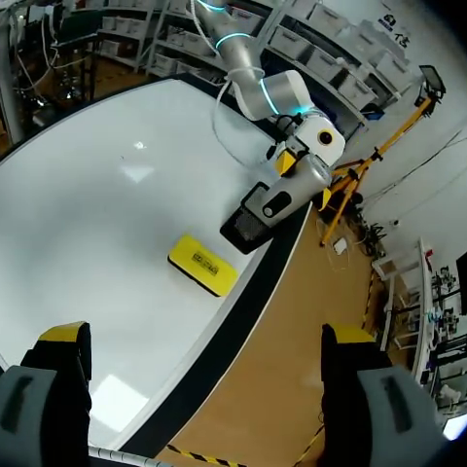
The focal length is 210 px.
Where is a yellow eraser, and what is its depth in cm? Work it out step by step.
Location: (215, 274)
Edges: (175, 246), (232, 287)
Apparent size = √((232 - 175)² + (287 - 246)²) = 70 px
Actual size ≈ 11.0 cm
Depth = focal length · actual size / apparent size = 210 · 11.0 / 70 = 33.0 cm
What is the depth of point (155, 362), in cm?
25.4
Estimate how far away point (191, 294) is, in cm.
31.6
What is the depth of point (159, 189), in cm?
37.5
